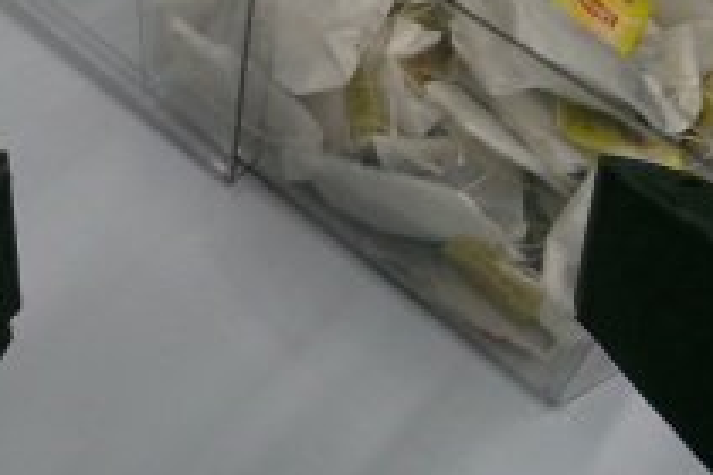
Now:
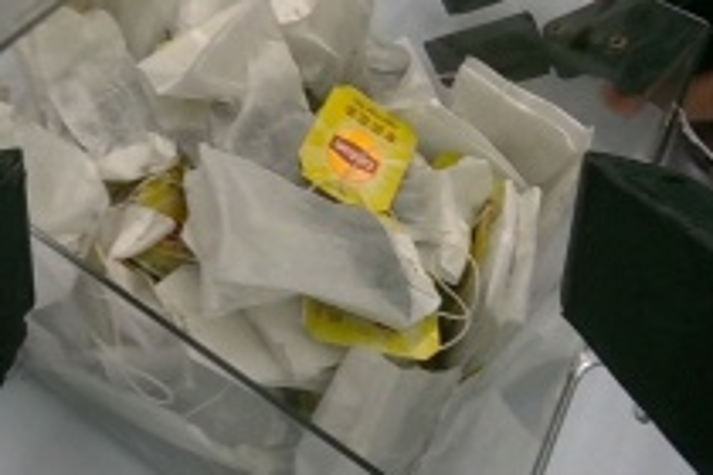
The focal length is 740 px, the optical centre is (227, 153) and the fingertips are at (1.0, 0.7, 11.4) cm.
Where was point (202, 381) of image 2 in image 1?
[471, 161]
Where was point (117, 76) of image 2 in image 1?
out of view
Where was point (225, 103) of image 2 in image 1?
out of view
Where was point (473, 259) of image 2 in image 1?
[710, 104]
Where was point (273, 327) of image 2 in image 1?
[533, 127]
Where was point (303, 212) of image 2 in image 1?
[570, 28]
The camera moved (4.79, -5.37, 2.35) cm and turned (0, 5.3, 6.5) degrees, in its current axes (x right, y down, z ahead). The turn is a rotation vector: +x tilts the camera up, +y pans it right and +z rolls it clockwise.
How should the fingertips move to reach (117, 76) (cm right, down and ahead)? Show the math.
Same point in image 1: out of view, so can't triangulate
Depth by eye ≈ 19.9 cm
Right of the camera = (x − centre x) × depth / focal length = (117 − 227) × 19.9 / 740 = -3.0 cm
Down from the camera = (y − centre y) × depth / focal length = (76 − 153) × 19.9 / 740 = -2.1 cm
From the fingertips = (right, down, depth) − fingertips = (-3.0, -2.1, 19.9) − (1.0, 0.7, 11.4) = (-4.0, -2.8, 8.5) cm
Between the fingers? no
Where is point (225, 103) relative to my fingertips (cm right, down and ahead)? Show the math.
Same point in image 1: out of view, so can't triangulate
Depth by eye ≈ 19.4 cm
Right of the camera = (x − centre x) × depth / focal length = (225 − 227) × 19.4 / 740 = -0.1 cm
Down from the camera = (y − centre y) × depth / focal length = (103 − 153) × 19.4 / 740 = -1.3 cm
From the fingertips = (right, down, depth) − fingertips = (-0.1, -1.3, 19.4) − (1.0, 0.7, 11.4) = (-1.1, -2.0, 8.0) cm
Between the fingers? no
